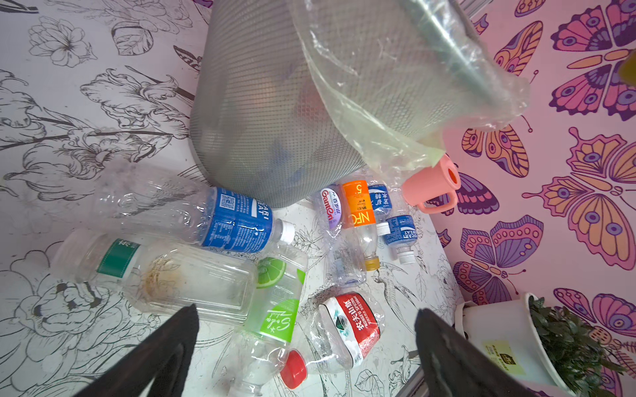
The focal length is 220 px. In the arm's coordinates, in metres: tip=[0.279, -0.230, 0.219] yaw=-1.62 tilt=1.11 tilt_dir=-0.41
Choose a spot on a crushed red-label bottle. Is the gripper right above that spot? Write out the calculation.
Crushed red-label bottle: pixel (351, 326)
Spot straight below the gripper: (196, 327)
Error right in the picture ≈ 0.196 m
Error up in the picture ≈ 0.003 m
Picture right, in the arm's axes = (cos(yaw), sin(yaw)) = (cos(-1.62), sin(-1.62)) = (-0.049, -0.999)
Picture up, in the arm's axes = (-sin(yaw), cos(yaw)) = (0.999, -0.049)
Move = error right · picture right + error up · picture up = 0.196 · (-0.049, -0.999) + 0.003 · (0.999, -0.049) = (-0.007, -0.196) m
Target = tip + move = (0.279, -0.230) + (-0.007, -0.196) = (0.272, -0.426) m
Length of the move = √((-0.007)² + (-0.196)²) = 0.196 m
Lined up (within 0.02 m)? 0.196 ≥ 0.02, so no
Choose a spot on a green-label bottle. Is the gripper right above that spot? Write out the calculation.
Green-label bottle: pixel (278, 309)
Spot straight below the gripper: (196, 327)
Error right in the picture ≈ 0.067 m
Error up in the picture ≈ 0.016 m
Picture right, in the arm's axes = (cos(yaw), sin(yaw)) = (cos(-1.62), sin(-1.62)) = (-0.049, -0.999)
Picture up, in the arm's axes = (-sin(yaw), cos(yaw)) = (0.999, -0.049)
Move = error right · picture right + error up · picture up = 0.067 · (-0.049, -0.999) + 0.016 · (0.999, -0.049) = (0.013, -0.068) m
Target = tip + move = (0.279, -0.230) + (0.013, -0.068) = (0.292, -0.298) m
Length of the move = √(0.013² + (-0.068)²) = 0.069 m
Lined up (within 0.02 m)? 0.069 ≥ 0.02, so no
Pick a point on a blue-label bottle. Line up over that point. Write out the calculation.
Blue-label bottle: pixel (234, 220)
Spot straight below the gripper: (196, 327)
Error right in the picture ≈ 0.003 m
Error up in the picture ≈ 0.096 m
Picture right, in the arm's axes = (cos(yaw), sin(yaw)) = (cos(-1.62), sin(-1.62)) = (-0.049, -0.999)
Picture up, in the arm's axes = (-sin(yaw), cos(yaw)) = (0.999, -0.049)
Move = error right · picture right + error up · picture up = 0.003 · (-0.049, -0.999) + 0.096 · (0.999, -0.049) = (0.096, -0.008) m
Target = tip + move = (0.279, -0.230) + (0.096, -0.008) = (0.375, -0.238) m
Length of the move = √(0.096² + (-0.008)²) = 0.096 m
Lined up to begin with (within 0.02 m)? 0.096 ≥ 0.02, so no
